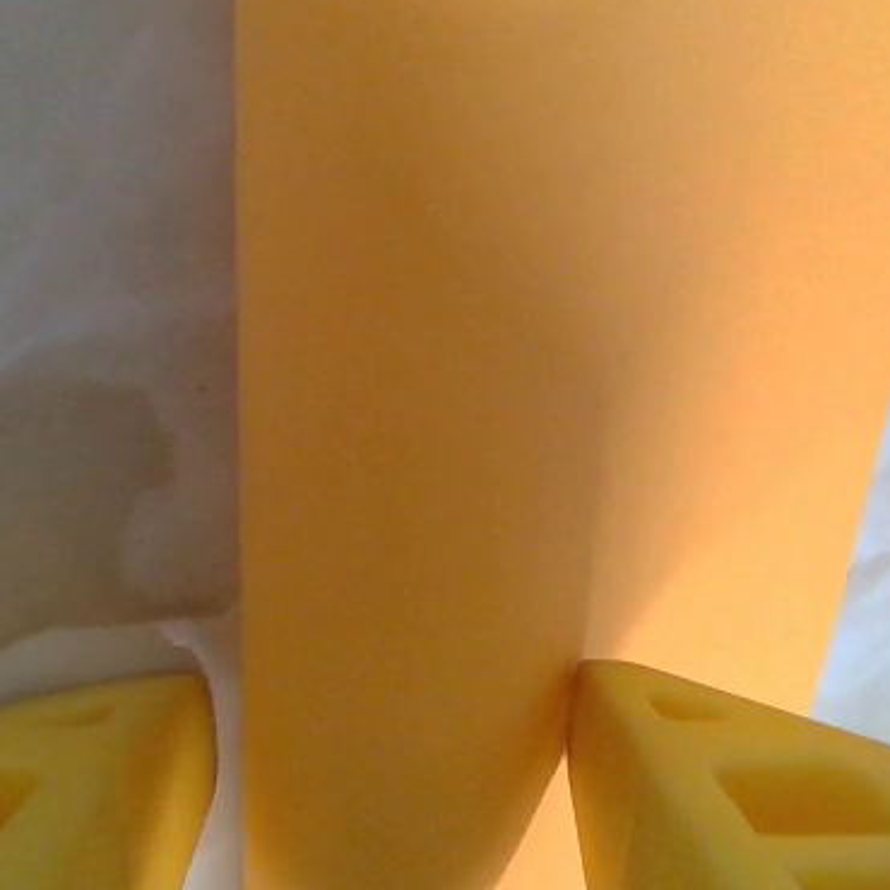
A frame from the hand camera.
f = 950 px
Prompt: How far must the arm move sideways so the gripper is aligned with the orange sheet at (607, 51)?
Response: Right 0.02 metres.

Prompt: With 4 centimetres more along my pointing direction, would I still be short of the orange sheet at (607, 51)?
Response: No.

